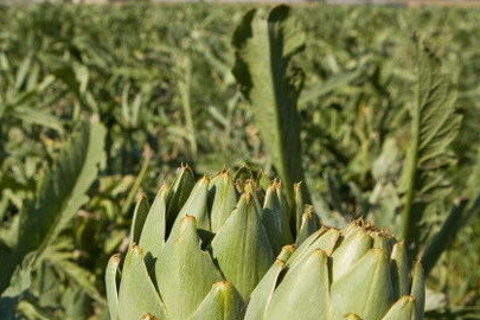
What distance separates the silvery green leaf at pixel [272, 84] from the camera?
4.1 feet.
